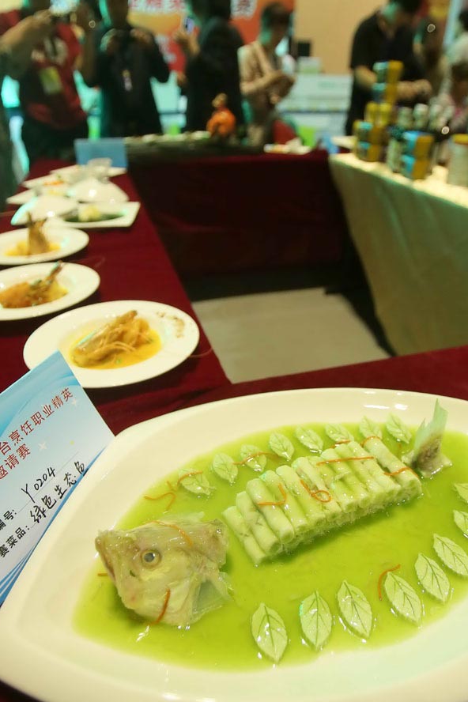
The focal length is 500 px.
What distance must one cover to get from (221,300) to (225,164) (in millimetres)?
782

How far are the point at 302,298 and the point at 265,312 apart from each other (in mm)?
319

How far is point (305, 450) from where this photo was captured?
2.15ft

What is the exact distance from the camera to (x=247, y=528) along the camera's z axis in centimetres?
54

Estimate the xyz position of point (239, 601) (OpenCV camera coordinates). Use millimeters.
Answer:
(5, 242, 481)

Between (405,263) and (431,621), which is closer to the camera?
(431,621)

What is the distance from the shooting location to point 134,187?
8.01 ft

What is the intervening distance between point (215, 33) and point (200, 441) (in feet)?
9.59

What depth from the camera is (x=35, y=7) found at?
2.50m

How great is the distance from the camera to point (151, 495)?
0.58m

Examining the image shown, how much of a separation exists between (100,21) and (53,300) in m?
2.81

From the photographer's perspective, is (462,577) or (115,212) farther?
(115,212)

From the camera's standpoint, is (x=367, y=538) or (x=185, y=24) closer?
(x=367, y=538)

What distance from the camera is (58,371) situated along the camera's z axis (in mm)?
578

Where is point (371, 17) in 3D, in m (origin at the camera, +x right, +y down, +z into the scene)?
(0.89, -2.14, 3.13)

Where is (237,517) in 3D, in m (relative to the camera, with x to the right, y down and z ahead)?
(0.00, 0.18, 0.55)

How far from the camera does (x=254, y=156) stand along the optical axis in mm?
2826

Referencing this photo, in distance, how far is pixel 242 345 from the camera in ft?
8.47

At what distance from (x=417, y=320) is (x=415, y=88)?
1.49 metres

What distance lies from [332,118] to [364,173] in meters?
3.93

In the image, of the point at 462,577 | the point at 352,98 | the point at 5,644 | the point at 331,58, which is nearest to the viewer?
the point at 5,644

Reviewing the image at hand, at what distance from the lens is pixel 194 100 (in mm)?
3114

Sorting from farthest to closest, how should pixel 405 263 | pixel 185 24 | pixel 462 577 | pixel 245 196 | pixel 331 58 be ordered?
pixel 331 58 > pixel 185 24 > pixel 245 196 > pixel 405 263 > pixel 462 577
